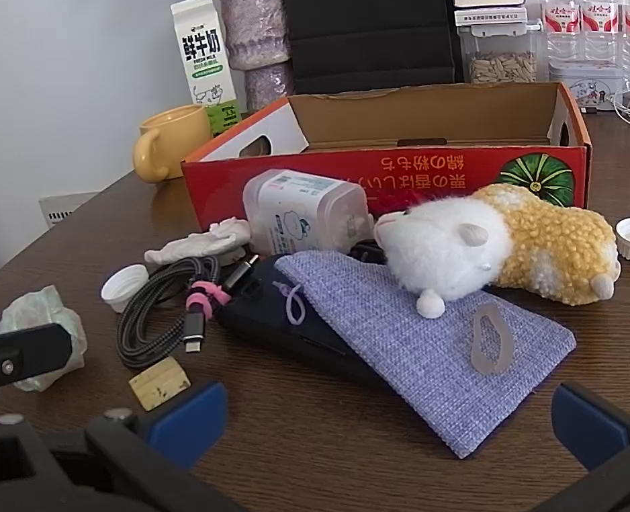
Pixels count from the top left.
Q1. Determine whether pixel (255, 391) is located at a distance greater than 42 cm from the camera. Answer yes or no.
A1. no

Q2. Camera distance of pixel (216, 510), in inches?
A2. approximately 2.4 in

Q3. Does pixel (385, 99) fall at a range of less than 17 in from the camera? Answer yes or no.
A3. no

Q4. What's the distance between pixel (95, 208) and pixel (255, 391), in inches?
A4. approximately 17.9 in

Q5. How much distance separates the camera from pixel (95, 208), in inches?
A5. approximately 24.1 in

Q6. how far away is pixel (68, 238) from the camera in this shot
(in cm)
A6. approximately 54.1 cm

